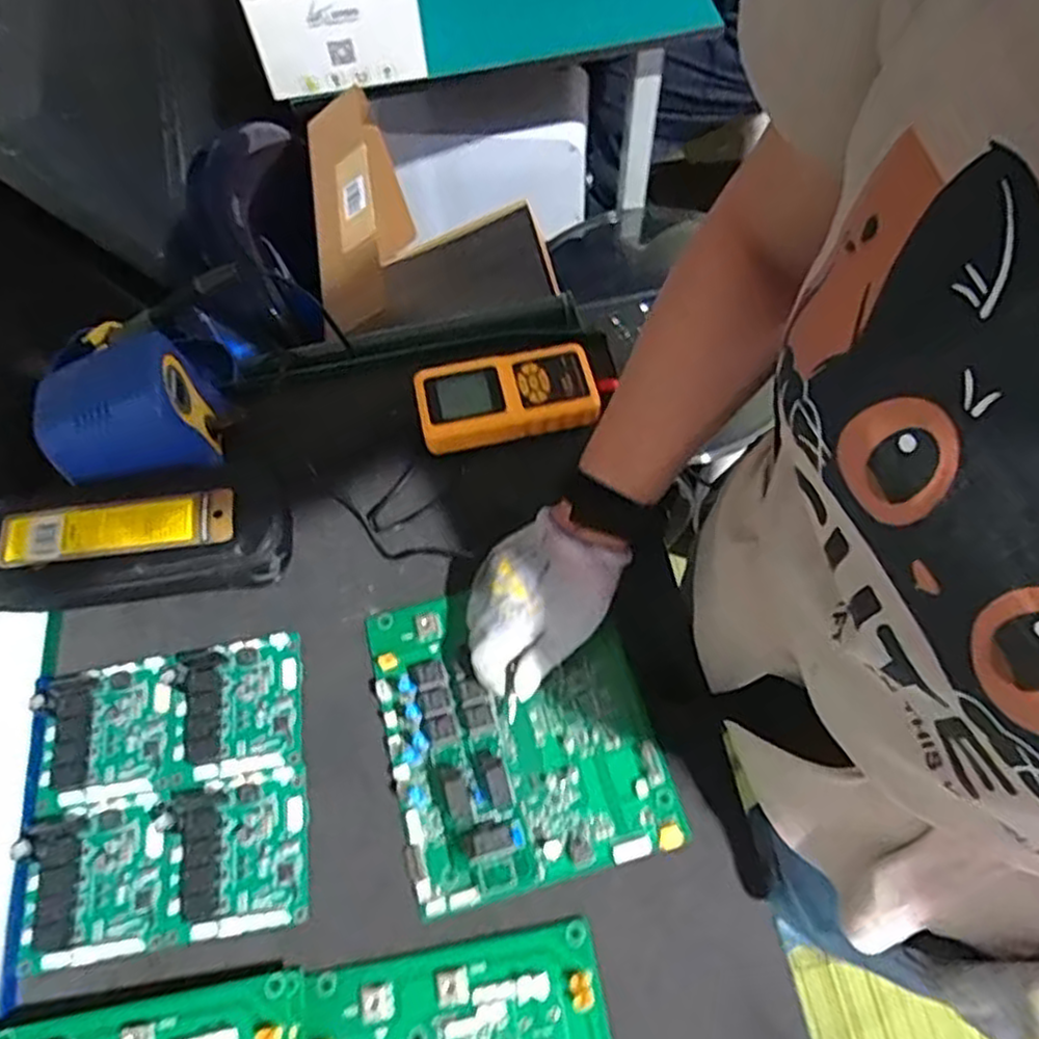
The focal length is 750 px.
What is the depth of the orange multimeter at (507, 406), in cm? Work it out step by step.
Edge pixels: (417, 416), (597, 382)
True size ~ 14.9 cm
Size in pixels = sqrt((597 - 417)**2 + (416 - 382)**2) = 183 px
Depth = focal length * true size / size in pixels = 750 * 14.9 / 183 = 61.1 cm
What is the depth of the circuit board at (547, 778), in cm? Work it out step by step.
Edge pixels: (444, 596), (529, 892)
True size ~ 20.4 cm
Size in pixels = sqrt((529 - 444)**2 + (892 - 596)**2) = 308 px
Depth = focal length * true size / size in pixels = 750 * 20.4 / 308 = 49.7 cm
